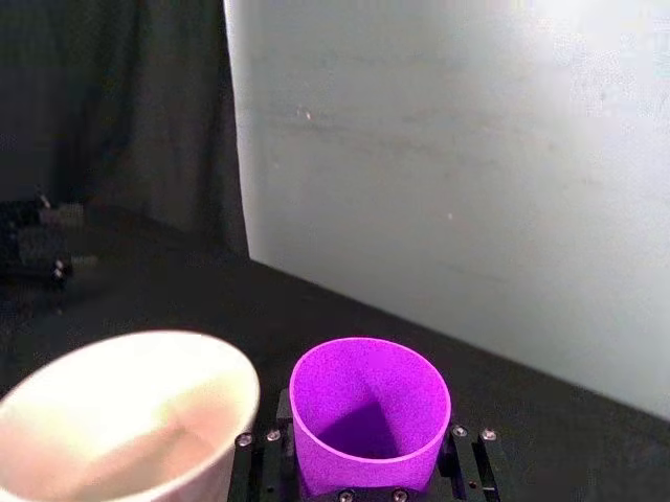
Point (70,400) and point (447,195): which of them is farther from the lens? Answer in a sentence. Answer: Checking point (70,400) against point (447,195), the farther from the camera turns out to be point (447,195).
Figure out whether point (293,293) or point (377,47) is nearer the camera. Answer in a sentence. Answer: Checking point (377,47) against point (293,293), the one with less depth is point (293,293).
Roughly how far is point (492,424) from point (293,293) in the actual scene? Answer in a sentence. Answer: In the real scene, point (492,424) and point (293,293) are separated by 10.5 in, point to point.
Distance between point (377,47) and point (252,374) please
Answer in a sentence. Answer: From point (377,47) to point (252,374) it is 25.2 in.
Between point (492,424) and point (252,374), which is at greater depth? Answer in a sentence. Answer: When point (492,424) and point (252,374) are compared by camera distance, the farther is point (492,424).
Quick one: depth of point (514,240)? Answer in a sentence. Answer: The estimated depth of point (514,240) from the camera is 26.1 in.
Q: distance between point (514,240) and point (70,400)? Answer in a sentence. Answer: The Euclidean distance from point (514,240) to point (70,400) measures 24.5 in.
